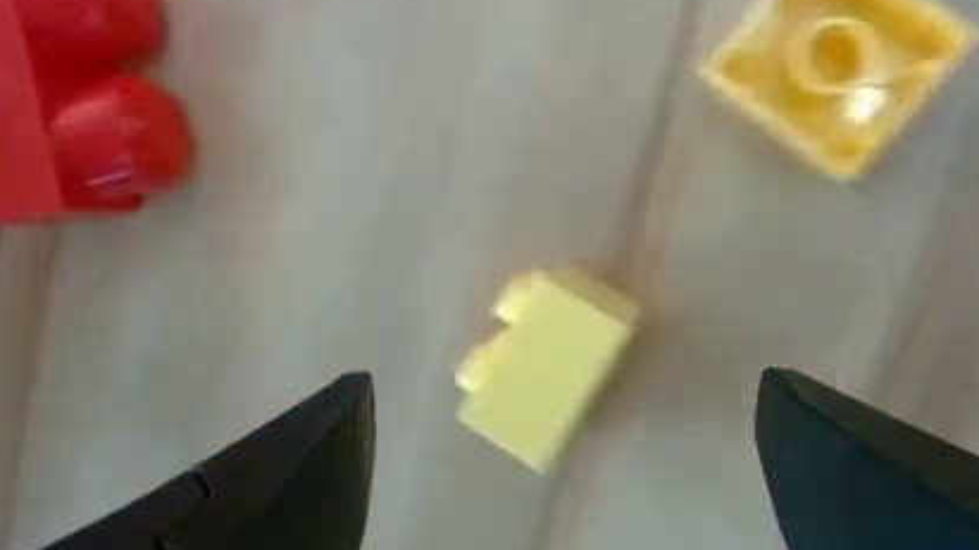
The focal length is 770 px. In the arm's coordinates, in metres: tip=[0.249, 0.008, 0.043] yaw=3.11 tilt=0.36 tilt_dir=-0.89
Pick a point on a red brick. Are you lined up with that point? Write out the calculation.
Red brick: at (53, 72)
Going straight down, the gripper lands at: (599, 357)
Offset right in the image: about -0.121 m
Offset up in the image: about 0.058 m
Image right, in the arm's axes = (cos(yaw), sin(yaw)) = (cos(3.11), sin(3.11)) = (-1.000, 0.032)
Image up, in the arm's axes = (-sin(yaw), cos(yaw)) = (-0.032, -1.000)
Move = offset right * image right + offset up * image up = -0.121 * (-1.000, 0.032) + 0.058 * (-0.032, -1.000) = (0.119, -0.062) m
Goal = tip + move = (0.249, 0.008) + (0.119, -0.062) = (0.368, -0.054) m
Distance to move = sqrt(0.119^2 + (-0.062)^2) = 0.134 m
Lined up (within 0.02 m)? 0.134 >= 0.02, so no
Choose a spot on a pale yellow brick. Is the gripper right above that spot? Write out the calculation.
Pale yellow brick: at (546, 365)
Going straight down, the gripper lands at: (599, 357)
Offset right in the image: about -0.010 m
Offset up in the image: about -0.001 m
Image right, in the arm's axes = (cos(yaw), sin(yaw)) = (cos(3.11), sin(3.11)) = (-1.000, 0.032)
Image up, in the arm's axes = (-sin(yaw), cos(yaw)) = (-0.032, -1.000)
Move = offset right * image right + offset up * image up = -0.010 * (-1.000, 0.032) + (-0.001) * (-0.032, -1.000) = (0.010, 0.001) m
Goal = tip + move = (0.249, 0.008) + (0.010, 0.001) = (0.259, 0.009) m
Distance to move = sqrt(0.010^2 + 0.001^2) = 0.010 m
Lined up (within 0.02 m)? 0.010 < 0.02, so yes
